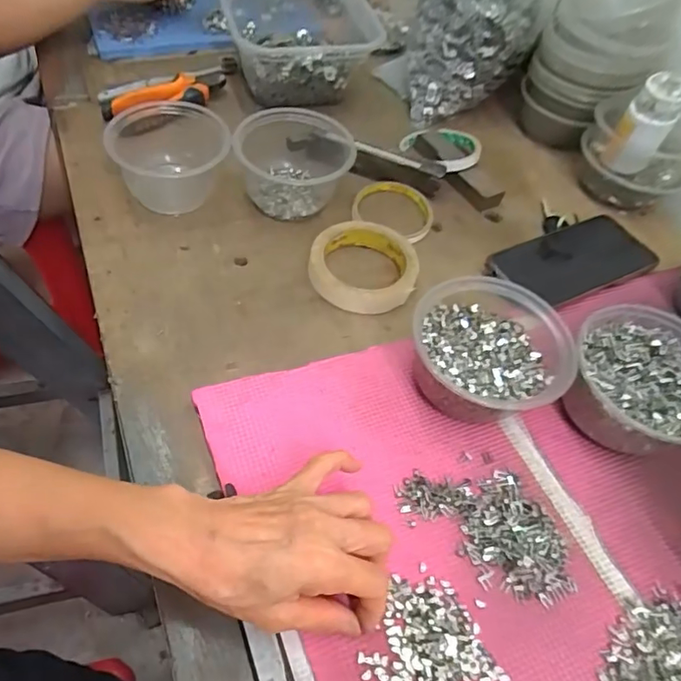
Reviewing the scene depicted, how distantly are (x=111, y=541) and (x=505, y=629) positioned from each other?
249mm

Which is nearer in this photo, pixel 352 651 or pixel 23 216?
pixel 352 651

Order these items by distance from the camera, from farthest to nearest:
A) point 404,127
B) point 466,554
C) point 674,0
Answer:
point 404,127
point 674,0
point 466,554

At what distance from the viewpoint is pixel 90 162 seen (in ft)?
1.79

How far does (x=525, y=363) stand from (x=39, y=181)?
71.3 centimetres

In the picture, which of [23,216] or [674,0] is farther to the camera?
[23,216]

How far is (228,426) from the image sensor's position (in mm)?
388

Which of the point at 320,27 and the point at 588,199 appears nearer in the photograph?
the point at 588,199

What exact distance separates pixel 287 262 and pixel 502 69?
0.36 meters

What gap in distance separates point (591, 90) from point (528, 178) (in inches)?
4.48

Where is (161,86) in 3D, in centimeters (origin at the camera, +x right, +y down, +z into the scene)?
(-20.3, -28.2, 60.2)

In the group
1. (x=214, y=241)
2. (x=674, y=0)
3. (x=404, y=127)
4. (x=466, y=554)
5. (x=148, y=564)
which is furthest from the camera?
(x=404, y=127)

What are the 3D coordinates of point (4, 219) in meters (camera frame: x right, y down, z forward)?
(-0.540, -0.195, 0.811)

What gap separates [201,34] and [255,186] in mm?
308

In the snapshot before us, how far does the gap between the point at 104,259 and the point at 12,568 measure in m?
0.77

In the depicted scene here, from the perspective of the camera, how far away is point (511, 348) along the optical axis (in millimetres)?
445

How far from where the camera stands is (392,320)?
49.3 cm

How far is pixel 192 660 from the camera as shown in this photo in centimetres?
30.5

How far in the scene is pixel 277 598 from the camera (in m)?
0.27

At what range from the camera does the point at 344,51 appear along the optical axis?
632 mm

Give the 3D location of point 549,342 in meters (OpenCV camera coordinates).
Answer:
(0.156, 0.004, 0.440)

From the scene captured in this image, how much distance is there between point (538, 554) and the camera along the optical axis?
37.2 cm

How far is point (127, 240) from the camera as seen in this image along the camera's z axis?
49.6 centimetres
